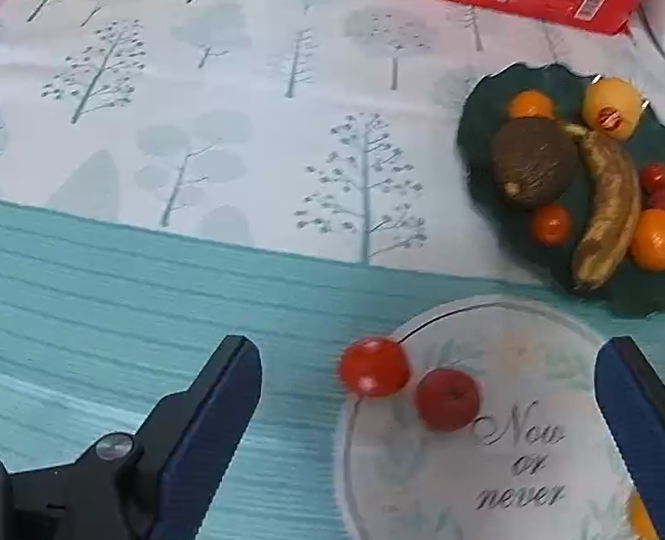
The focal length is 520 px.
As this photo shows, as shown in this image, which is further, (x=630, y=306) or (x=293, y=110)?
(x=293, y=110)

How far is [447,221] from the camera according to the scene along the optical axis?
1.099 ft

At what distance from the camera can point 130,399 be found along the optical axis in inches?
10.18

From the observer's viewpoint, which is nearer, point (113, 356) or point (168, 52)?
point (113, 356)

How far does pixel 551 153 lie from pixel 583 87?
15.3 cm

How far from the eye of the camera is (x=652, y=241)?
0.306m

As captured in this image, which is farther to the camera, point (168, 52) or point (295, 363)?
point (168, 52)

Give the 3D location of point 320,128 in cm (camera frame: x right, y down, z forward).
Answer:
(-1.0, -10.1, 36.2)

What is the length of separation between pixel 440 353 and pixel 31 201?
0.283 meters

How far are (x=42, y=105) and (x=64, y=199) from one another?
101mm

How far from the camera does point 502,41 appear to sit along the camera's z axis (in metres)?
0.448

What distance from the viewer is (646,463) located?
0.079 meters

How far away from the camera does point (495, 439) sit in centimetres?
26.7

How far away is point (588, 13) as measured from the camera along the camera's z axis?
1.506 ft

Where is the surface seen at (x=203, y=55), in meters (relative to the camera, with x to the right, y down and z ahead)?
(-0.111, -0.170, 0.388)

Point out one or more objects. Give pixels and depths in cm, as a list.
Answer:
- tomato (373, 366): 25.5 cm
- small red apple (446, 398): 25.0 cm

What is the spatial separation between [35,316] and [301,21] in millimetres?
327

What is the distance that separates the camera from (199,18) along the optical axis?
16.20 inches
